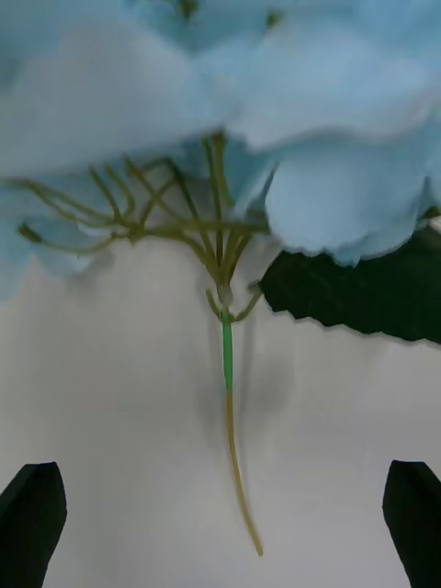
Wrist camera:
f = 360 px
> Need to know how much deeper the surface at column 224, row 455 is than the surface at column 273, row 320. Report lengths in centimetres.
Around 3.4 cm deeper.
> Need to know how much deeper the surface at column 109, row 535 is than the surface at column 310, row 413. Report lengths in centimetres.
Around 4.9 cm deeper.
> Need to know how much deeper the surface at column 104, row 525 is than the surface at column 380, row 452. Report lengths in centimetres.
Around 3.8 cm deeper.
